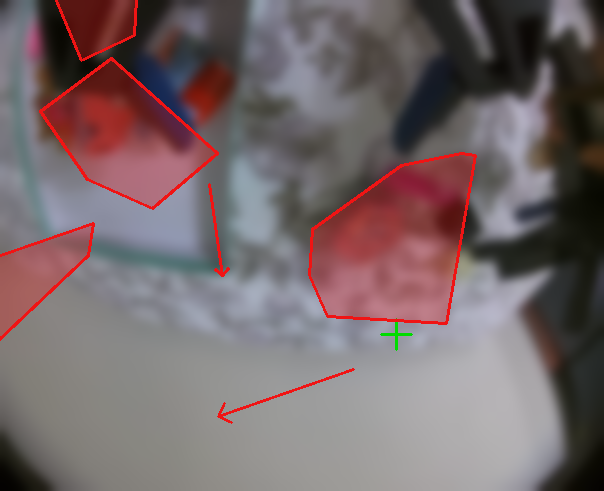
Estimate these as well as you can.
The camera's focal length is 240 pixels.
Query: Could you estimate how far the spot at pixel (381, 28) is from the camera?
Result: 0.105 meters.
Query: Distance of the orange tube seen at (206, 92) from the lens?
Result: 0.111 meters.
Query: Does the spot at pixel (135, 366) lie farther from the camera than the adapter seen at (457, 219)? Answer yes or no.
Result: Yes.
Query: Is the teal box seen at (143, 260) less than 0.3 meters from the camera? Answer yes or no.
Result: Yes.
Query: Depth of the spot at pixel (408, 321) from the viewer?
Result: 0.367 meters.
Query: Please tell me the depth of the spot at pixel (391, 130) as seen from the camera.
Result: 0.159 meters.
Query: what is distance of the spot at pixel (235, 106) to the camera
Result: 0.126 meters.
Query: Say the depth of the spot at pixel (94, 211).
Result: 0.171 meters.
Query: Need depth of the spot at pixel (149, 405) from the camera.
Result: 0.233 meters.
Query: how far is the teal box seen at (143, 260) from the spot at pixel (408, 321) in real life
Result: 0.391 meters.
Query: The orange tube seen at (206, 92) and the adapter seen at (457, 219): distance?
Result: 0.234 meters.
